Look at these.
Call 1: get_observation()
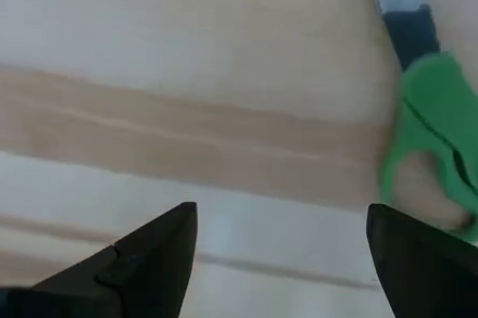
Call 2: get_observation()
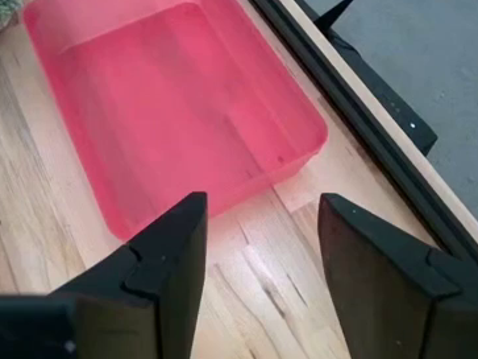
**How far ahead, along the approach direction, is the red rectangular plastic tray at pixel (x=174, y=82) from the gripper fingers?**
I'd say 337 millimeters.

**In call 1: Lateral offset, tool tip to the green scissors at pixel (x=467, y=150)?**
It's 62 millimeters to the right.

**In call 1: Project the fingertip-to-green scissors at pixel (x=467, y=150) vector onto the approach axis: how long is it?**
Approx. 15 millimeters.

